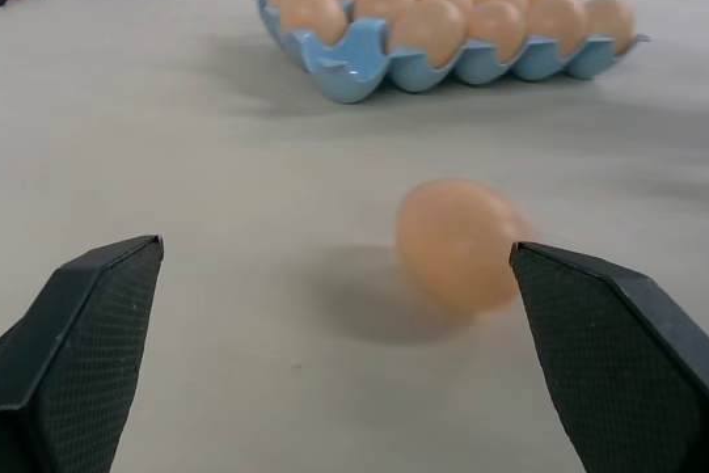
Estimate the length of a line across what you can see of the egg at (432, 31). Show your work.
Real span ≈ 3.9 cm
Endpoints: (398, 19), (463, 42)
Span in pixels = √((463 - 398)² + (42 - 19)²) = 69 px
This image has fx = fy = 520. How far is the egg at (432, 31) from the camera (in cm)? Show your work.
Distance = focal length · real span / span in pixels = 520 · 3.9 / 69 = 29.4 cm
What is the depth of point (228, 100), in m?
0.297
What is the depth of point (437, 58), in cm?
29.1
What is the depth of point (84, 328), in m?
0.067
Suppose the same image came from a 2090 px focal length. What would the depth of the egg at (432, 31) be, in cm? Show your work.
Distance = focal length · real span / span in pixels = 2090 · 3.9 / 69 = 118.1 cm
